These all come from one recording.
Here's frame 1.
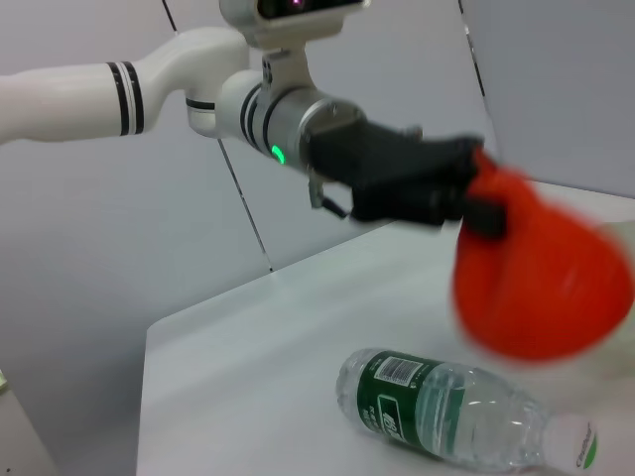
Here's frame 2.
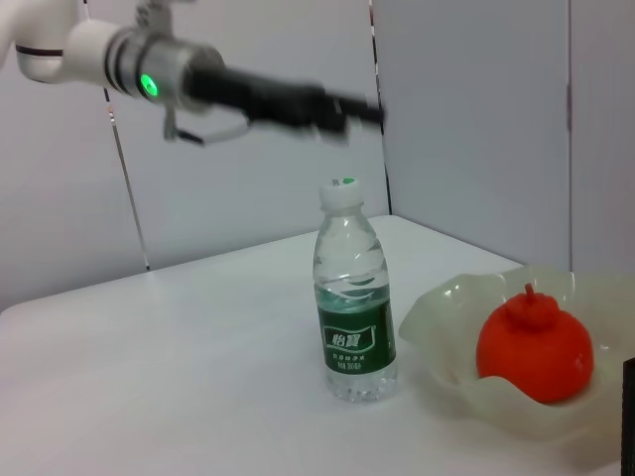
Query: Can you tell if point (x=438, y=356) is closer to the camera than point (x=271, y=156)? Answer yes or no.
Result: yes
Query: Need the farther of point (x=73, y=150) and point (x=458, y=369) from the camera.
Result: point (x=73, y=150)
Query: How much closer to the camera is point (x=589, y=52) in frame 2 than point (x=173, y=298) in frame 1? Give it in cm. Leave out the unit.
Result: 31.4
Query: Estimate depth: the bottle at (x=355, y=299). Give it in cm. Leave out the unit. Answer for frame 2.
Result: 45.3
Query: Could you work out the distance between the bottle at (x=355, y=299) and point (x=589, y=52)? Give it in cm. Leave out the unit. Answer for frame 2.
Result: 32.9
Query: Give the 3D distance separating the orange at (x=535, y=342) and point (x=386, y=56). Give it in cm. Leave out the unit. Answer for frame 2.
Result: 57.2
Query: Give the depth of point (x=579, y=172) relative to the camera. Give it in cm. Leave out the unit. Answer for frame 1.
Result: 78.2
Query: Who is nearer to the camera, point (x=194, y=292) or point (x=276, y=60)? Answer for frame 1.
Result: point (x=276, y=60)
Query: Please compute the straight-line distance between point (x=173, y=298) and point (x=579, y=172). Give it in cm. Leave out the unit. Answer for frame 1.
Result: 58.1
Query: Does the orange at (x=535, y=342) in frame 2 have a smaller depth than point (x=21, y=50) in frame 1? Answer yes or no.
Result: yes
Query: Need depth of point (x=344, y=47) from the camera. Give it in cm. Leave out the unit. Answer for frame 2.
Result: 90.4
